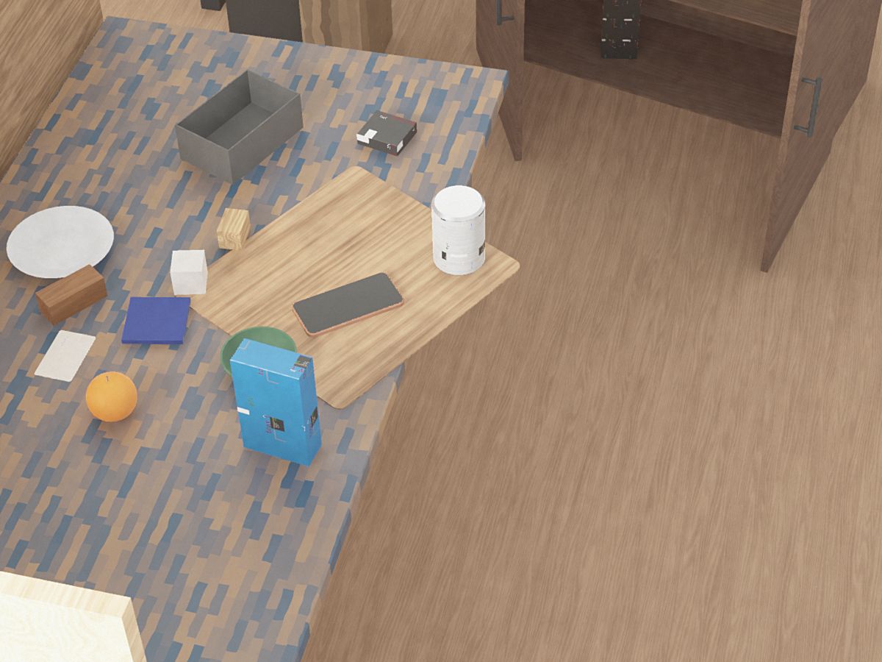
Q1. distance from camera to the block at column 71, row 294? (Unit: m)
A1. Measured from the camera, the block at column 71, row 294 is 2.39 m away.

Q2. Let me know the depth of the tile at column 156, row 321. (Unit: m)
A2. The tile at column 156, row 321 is at a depth of 2.38 m.

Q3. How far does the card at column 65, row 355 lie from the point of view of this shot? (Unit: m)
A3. In this image, the depth of the card at column 65, row 355 is roughly 2.35 m.

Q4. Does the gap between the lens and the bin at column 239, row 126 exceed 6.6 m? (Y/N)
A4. N

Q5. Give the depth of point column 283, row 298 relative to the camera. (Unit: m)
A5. Point column 283, row 298 is at a depth of 2.42 m.

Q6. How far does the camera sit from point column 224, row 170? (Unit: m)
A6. Along the camera's viewing axis, point column 224, row 170 is 2.58 m out.

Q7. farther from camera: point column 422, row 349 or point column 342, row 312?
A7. Comparing how far point column 422, row 349 and point column 342, row 312 are from the camera, the farther is point column 422, row 349.

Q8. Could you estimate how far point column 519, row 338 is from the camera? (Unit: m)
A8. The distance between the lens and point column 519, row 338 is 3.25 m.

